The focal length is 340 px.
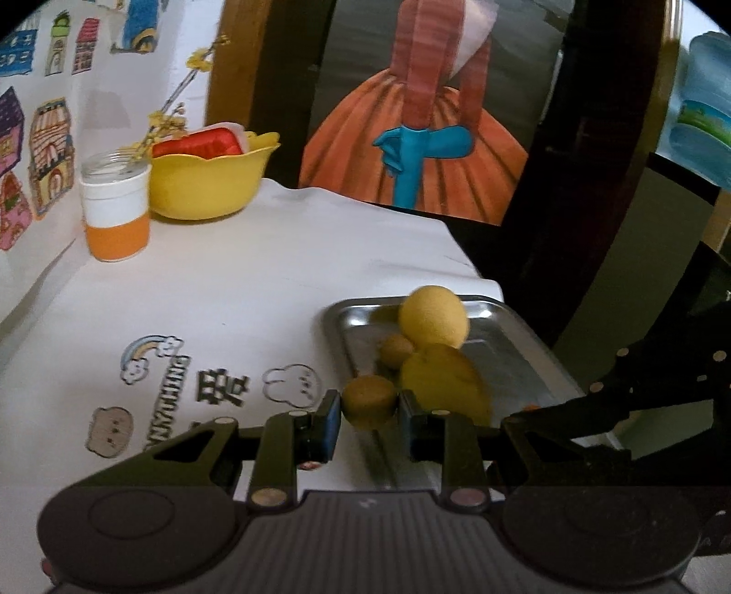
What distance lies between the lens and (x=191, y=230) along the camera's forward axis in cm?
36.9

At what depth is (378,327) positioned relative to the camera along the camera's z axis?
0.974ft

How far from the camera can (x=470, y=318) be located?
13.24 inches

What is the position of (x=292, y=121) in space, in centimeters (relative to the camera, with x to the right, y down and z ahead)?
(-17.1, -44.2, 66.1)

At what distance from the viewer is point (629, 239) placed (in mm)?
607

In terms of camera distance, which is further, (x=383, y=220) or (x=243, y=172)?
(x=383, y=220)

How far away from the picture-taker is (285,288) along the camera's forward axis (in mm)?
319

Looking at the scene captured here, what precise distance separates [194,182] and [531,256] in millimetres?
986

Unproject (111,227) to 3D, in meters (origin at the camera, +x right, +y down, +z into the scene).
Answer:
(-0.260, -0.091, 0.261)

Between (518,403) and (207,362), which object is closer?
(207,362)

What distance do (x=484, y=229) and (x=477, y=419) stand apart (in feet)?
2.831

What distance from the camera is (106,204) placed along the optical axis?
0.802 ft

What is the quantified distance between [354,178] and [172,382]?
70.4 centimetres

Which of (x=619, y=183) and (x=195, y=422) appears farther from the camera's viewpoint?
(x=619, y=183)

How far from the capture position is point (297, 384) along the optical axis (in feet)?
0.755

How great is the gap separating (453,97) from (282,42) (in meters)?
0.422

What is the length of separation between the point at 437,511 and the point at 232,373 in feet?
0.663

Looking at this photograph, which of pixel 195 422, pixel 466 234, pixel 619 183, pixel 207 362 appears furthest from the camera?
pixel 466 234

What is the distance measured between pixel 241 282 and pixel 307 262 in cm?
8.3

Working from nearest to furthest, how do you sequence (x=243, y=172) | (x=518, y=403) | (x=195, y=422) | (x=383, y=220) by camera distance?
(x=195, y=422) < (x=518, y=403) < (x=243, y=172) < (x=383, y=220)

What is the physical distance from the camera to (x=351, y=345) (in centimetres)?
27.3

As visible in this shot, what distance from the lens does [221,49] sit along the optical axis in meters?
0.374

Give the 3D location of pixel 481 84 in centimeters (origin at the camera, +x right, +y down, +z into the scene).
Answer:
(27.9, -57.5, 66.1)
